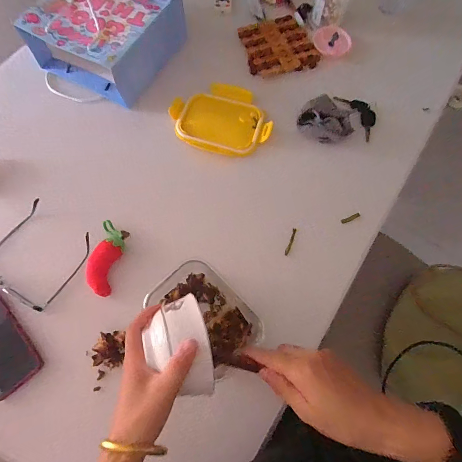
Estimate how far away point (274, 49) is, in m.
0.666
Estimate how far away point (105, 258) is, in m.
0.489
